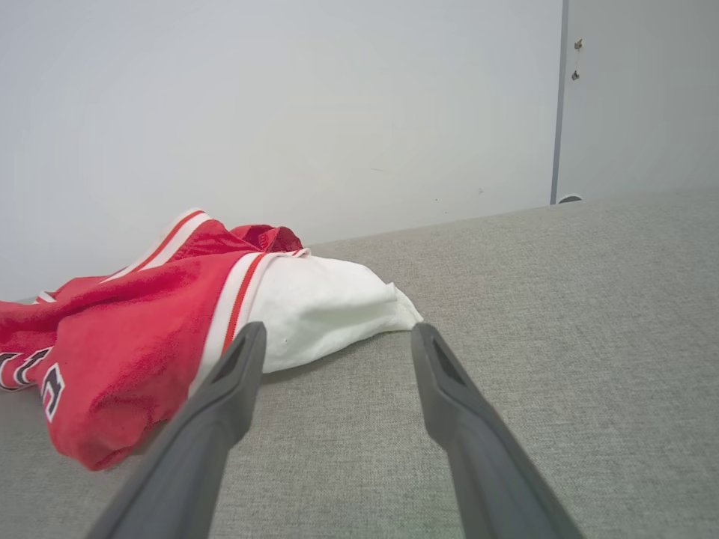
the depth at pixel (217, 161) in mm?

That's 543 mm.

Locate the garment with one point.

(117, 337)

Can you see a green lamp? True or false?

False.

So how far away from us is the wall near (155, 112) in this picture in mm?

The wall near (155, 112) sits about 509 mm away.

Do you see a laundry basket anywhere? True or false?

False.

